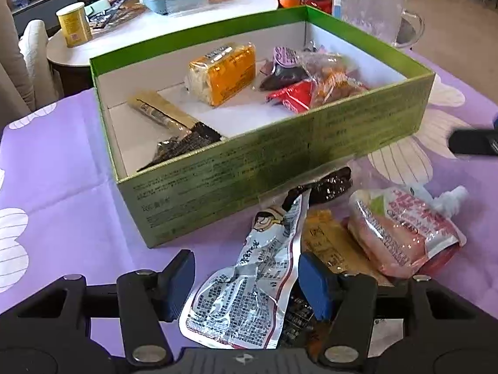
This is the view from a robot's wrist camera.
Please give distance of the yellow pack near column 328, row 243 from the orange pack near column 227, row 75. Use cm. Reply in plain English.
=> A straight line from the yellow pack near column 328, row 243 to the orange pack near column 227, row 75 would be 20.1 cm long.
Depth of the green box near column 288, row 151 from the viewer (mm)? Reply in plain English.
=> From the viewpoint of this photo, the green box near column 288, row 151 is 222 mm away.
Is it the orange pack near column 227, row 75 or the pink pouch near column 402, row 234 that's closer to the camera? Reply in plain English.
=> The orange pack near column 227, row 75 and the pink pouch near column 402, row 234 differ in depth, and the closer of them is the pink pouch.
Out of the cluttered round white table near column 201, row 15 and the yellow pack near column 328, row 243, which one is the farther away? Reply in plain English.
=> Between the yellow pack near column 328, row 243 and the cluttered round white table near column 201, row 15, the one that lies farther from the camera is the cluttered round white table.
